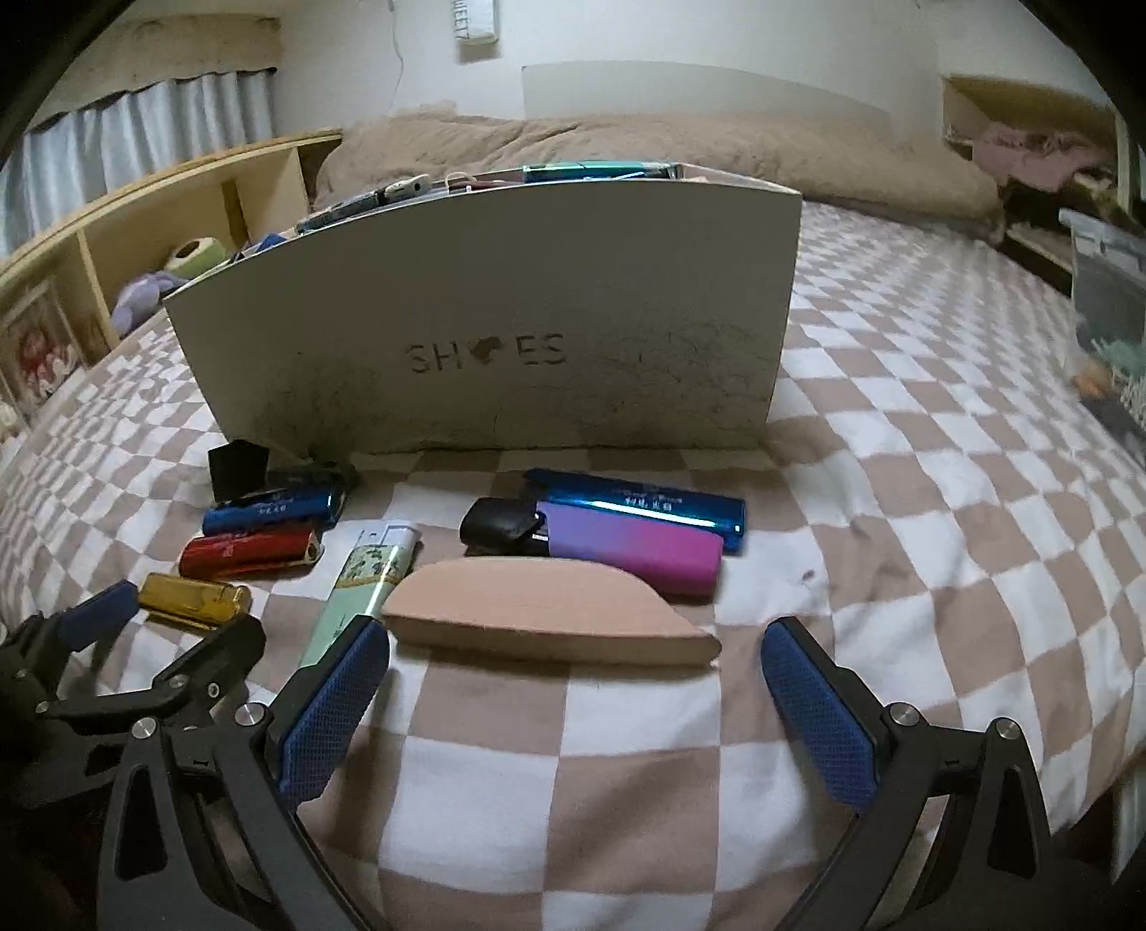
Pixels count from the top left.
Quick one: depth of the brown duvet at (x=574, y=151)?
A) 42.7 centimetres
B) 81.7 centimetres
B) 81.7 centimetres
How wide is the beige sponge wedge at (x=552, y=613) where the fingers would close on it?
A) 2.8 centimetres
B) 1.5 centimetres
A) 2.8 centimetres
Which object lies further away from the lens, the long blue lighter at (x=638, y=498) or the beige sponge wedge at (x=552, y=613)?
A) the long blue lighter
B) the beige sponge wedge
A) the long blue lighter
